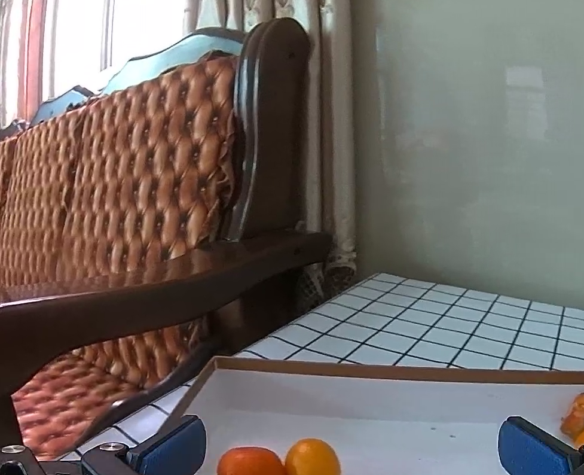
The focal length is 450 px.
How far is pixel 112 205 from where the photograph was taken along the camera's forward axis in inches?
29.75

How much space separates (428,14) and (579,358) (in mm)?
527

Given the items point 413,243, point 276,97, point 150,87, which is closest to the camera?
point 276,97

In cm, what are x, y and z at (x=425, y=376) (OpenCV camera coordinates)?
(9.3, 9.6, 29.1)

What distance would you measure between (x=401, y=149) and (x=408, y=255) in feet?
0.548

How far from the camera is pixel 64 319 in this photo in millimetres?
332

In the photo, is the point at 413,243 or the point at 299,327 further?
the point at 413,243

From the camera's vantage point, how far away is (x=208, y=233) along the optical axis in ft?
2.000

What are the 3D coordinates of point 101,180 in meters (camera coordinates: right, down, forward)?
(-0.365, -0.118, 0.799)

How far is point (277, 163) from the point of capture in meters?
0.646

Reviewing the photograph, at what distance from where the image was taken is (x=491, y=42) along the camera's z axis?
1.820 ft

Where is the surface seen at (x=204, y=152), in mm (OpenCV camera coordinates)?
(-127, -123, 630)

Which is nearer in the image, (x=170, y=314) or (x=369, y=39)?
(x=170, y=314)

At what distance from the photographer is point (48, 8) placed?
60.28 inches

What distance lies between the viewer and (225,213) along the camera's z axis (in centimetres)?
61.8

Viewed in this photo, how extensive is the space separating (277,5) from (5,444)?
0.709 m

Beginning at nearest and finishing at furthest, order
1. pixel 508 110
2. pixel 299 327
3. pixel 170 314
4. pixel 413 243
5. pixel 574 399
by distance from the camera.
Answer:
pixel 574 399
pixel 170 314
pixel 299 327
pixel 508 110
pixel 413 243

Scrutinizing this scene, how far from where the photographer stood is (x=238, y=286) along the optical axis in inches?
20.26

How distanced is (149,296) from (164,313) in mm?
26

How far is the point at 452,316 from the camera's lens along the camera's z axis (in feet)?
1.642

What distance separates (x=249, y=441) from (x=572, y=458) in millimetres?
246

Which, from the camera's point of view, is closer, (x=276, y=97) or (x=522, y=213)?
(x=522, y=213)

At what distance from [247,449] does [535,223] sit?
0.507 metres
